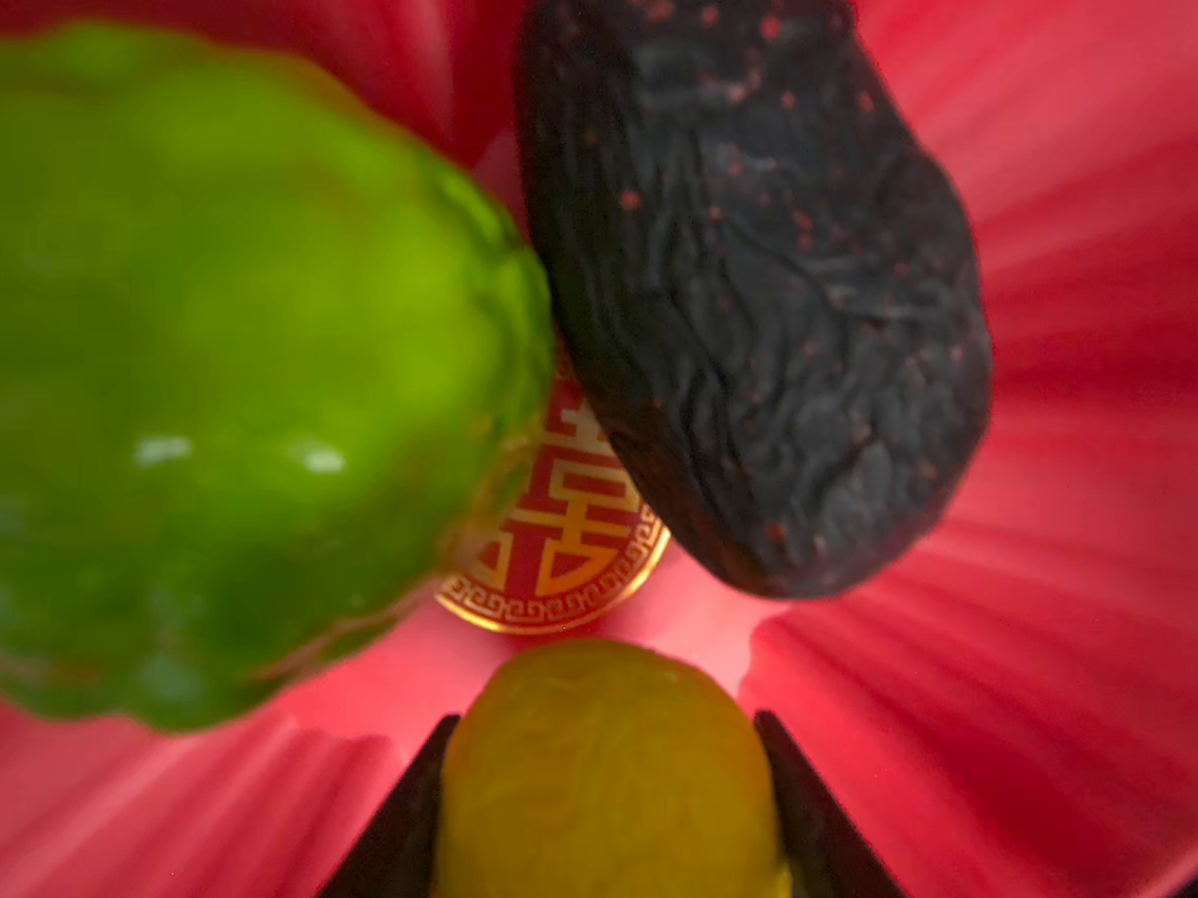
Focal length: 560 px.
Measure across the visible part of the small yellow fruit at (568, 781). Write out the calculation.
Physical span ≈ 4.4 cm
Edges: (442, 781), (771, 781)
Apparent span = 771 - 442 = 329 px
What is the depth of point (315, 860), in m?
0.11
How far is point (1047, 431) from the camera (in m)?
0.10
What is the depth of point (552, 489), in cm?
11.5
